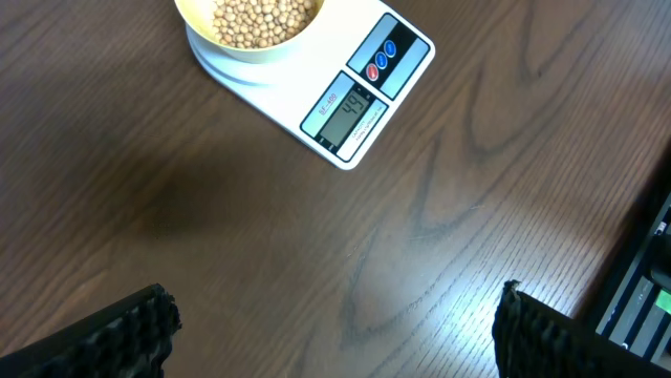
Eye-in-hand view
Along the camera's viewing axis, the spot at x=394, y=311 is 30.9 centimetres out.
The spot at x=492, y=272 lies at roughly 31.7 centimetres from the camera.
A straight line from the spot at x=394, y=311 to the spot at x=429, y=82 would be 22.2 centimetres long.
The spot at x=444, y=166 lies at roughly 32.7 centimetres from the camera.
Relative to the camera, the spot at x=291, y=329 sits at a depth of 30.4 centimetres.
